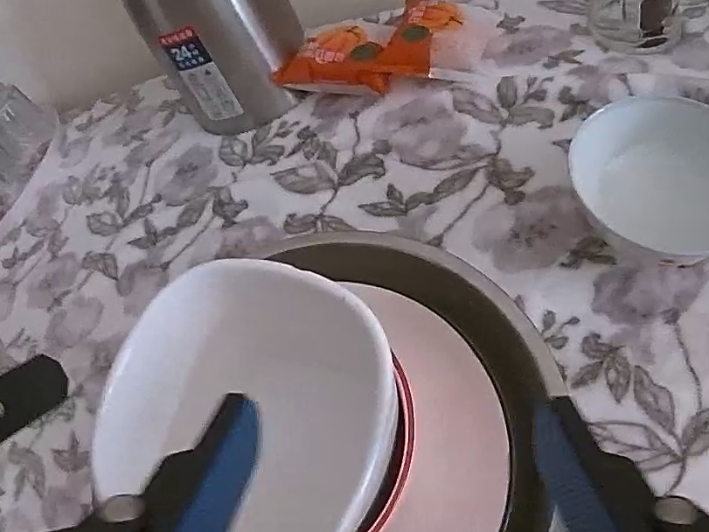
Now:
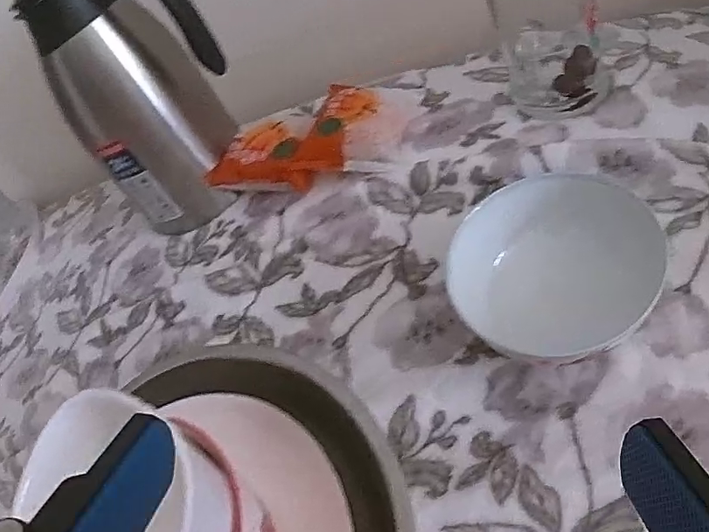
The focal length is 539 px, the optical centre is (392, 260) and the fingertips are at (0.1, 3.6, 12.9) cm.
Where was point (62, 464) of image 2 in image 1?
[165, 363]
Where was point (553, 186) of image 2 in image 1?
[661, 107]
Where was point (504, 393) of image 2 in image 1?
[611, 297]
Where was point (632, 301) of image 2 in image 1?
out of view
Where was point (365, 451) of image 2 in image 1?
[513, 339]
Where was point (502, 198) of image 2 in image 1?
[613, 111]
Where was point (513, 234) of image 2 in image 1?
[624, 144]
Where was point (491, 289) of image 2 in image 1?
[607, 191]
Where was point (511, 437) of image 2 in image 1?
[621, 338]
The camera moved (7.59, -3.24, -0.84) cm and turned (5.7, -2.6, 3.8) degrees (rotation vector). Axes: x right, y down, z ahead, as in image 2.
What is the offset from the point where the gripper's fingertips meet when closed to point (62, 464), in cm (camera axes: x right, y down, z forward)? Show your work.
Match in image 1: (165, 363)
Lens distortion: too large to triangulate
Depth ~ 19.3 cm
Right of the camera ~ -14.6 cm
Down from the camera ~ 9.0 cm
From the fingertips = (right, down, depth) - fingertips = (-14.6, 9.0, 19.3) - (0.1, 3.6, 12.9) = (-14.7, 5.4, 6.4) cm
Is that point where the fingertips would close? no
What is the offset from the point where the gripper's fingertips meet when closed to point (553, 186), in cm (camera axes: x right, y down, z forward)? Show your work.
Match in image 1: (661, 107)
Lens distortion: too large to triangulate
Depth ~ 29.4 cm
Right of the camera ~ 9.1 cm
Down from the camera ~ -4.2 cm
From the fingertips = (right, down, depth) - fingertips = (9.1, -4.2, 29.4) - (0.1, 3.6, 12.9) = (9.0, -7.8, 16.5) cm
Is that point where the fingertips would close? no
